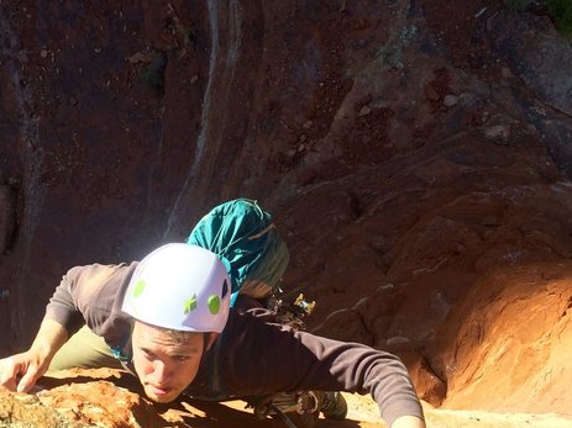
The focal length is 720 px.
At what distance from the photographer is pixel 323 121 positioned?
7.65 meters

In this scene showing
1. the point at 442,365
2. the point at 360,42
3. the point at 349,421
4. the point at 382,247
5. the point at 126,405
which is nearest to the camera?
the point at 126,405

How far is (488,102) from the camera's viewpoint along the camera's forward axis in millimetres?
7288

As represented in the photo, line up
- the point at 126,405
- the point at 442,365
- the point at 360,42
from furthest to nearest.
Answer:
the point at 360,42
the point at 442,365
the point at 126,405

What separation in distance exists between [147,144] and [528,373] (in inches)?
204

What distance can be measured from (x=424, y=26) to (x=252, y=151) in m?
2.22

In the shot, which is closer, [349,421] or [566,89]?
[349,421]

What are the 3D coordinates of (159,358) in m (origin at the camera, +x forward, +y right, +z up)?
(2.51, -0.43, -0.50)

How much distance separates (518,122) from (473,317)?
8.78ft

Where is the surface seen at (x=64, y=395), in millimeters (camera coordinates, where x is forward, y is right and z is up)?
(2729, -825, -679)

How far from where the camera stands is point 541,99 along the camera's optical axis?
23.9 ft

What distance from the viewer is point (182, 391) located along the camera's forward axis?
269 cm

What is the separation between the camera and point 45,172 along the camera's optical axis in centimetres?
874

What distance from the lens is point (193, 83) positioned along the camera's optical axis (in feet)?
26.6

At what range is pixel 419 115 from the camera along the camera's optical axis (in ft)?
24.2

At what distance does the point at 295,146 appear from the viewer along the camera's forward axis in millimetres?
7695

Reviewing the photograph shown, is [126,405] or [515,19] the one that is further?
[515,19]

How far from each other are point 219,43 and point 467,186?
10.6 ft

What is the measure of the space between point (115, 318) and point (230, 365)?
1.52ft

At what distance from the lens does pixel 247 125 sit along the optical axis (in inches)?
311

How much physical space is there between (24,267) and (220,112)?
9.75ft

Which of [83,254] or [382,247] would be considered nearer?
[382,247]

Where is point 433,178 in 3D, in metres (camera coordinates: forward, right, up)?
(6.89, 1.41, 0.34)
